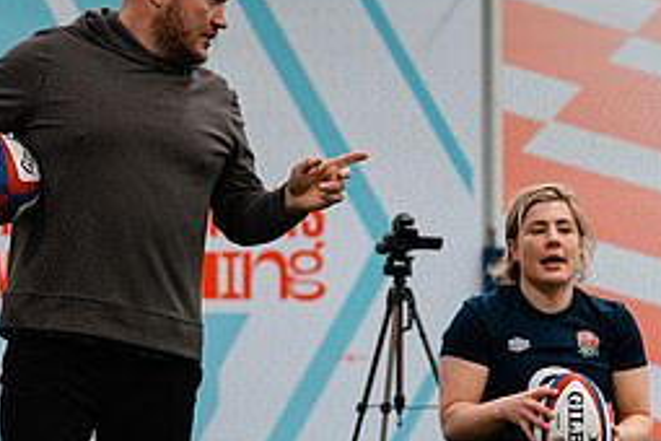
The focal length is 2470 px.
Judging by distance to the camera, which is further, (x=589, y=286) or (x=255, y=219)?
(x=589, y=286)

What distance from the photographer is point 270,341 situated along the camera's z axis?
1979cm

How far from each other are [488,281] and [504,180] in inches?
37.6

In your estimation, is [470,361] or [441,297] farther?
[441,297]

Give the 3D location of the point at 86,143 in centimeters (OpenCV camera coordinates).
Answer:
(-51, -16, 518)

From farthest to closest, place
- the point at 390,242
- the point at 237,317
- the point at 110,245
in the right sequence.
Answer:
the point at 237,317
the point at 390,242
the point at 110,245

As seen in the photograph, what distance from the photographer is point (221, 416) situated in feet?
64.7

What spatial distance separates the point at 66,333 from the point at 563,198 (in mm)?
1281

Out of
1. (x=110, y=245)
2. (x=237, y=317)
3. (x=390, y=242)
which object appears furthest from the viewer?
(x=237, y=317)

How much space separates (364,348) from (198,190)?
14521 mm

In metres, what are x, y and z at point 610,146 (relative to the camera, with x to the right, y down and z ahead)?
(2.29, -0.60, 20.20)

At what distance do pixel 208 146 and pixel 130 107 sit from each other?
202 mm

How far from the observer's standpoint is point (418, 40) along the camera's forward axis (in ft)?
66.0

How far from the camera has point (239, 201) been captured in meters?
5.46

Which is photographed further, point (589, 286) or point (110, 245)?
point (589, 286)

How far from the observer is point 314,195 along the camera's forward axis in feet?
17.4

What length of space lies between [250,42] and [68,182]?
1482cm

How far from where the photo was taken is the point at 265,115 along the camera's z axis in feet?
65.1

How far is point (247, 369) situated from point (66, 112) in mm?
14665

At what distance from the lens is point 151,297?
520 cm

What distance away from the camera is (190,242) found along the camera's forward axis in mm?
5321

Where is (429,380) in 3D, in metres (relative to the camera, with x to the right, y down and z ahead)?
(0.79, 1.28, 19.82)

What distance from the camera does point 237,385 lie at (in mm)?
19760
